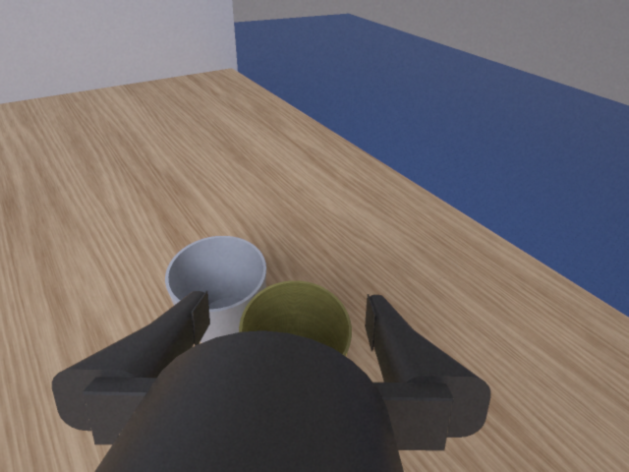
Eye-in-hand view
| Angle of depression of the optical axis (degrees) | 44° |
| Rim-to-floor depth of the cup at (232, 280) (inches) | 2.3 in |
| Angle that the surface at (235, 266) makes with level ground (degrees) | 84° |
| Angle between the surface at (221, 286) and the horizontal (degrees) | 79° |
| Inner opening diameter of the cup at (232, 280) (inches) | 2.1 in |
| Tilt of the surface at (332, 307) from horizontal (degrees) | 90° |
